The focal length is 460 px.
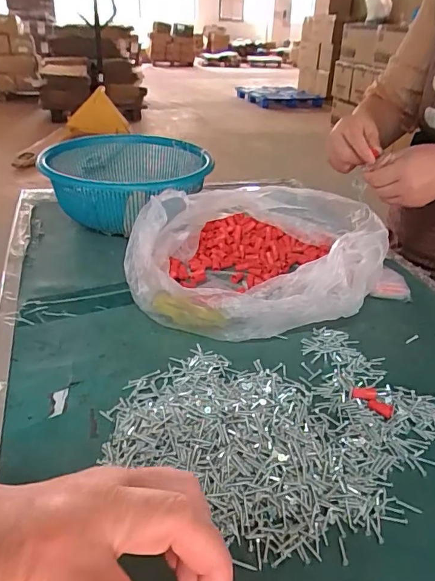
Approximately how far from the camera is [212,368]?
49.0 cm

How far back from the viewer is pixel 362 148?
0.681m

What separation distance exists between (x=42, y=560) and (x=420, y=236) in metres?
0.786

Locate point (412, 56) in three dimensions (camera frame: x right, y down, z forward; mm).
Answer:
(360, -431, 842)

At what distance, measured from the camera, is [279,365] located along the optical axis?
504mm

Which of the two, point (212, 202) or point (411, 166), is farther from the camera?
point (212, 202)

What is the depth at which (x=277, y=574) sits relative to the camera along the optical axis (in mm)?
317

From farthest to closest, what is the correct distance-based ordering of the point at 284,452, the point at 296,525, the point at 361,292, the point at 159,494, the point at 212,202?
1. the point at 212,202
2. the point at 361,292
3. the point at 284,452
4. the point at 296,525
5. the point at 159,494

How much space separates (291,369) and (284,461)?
141 millimetres

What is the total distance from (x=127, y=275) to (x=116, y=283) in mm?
29

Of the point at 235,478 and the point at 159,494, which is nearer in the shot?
the point at 159,494

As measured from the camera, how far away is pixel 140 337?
0.548m

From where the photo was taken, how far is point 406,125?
0.952 m

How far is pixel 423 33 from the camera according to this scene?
83.4 cm

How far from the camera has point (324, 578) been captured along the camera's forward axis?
314 millimetres

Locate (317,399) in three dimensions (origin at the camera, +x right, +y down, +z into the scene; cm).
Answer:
(10.1, 11.0, 46.2)

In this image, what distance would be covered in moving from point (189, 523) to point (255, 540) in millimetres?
175

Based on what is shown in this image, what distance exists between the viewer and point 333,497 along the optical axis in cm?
35.9

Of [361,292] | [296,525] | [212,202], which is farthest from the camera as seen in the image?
[212,202]

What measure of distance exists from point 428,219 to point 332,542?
607mm

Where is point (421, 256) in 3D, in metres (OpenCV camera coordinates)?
(0.366, -0.061, 0.818)

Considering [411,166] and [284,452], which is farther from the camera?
[411,166]

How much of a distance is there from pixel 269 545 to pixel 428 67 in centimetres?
83.4
